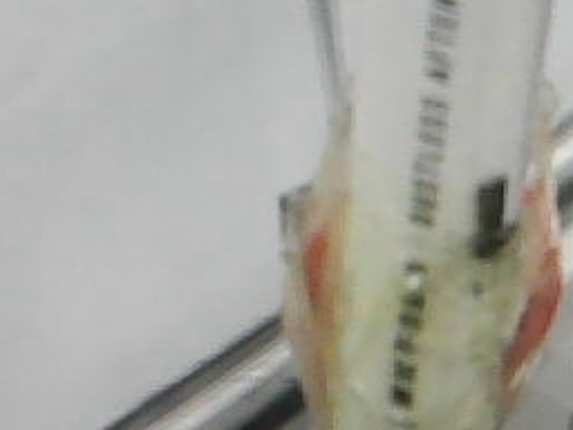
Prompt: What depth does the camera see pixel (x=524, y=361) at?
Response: 11.0cm

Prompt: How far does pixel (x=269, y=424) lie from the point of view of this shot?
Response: 26.4cm

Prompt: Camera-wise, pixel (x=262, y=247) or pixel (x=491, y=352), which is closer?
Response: pixel (x=491, y=352)

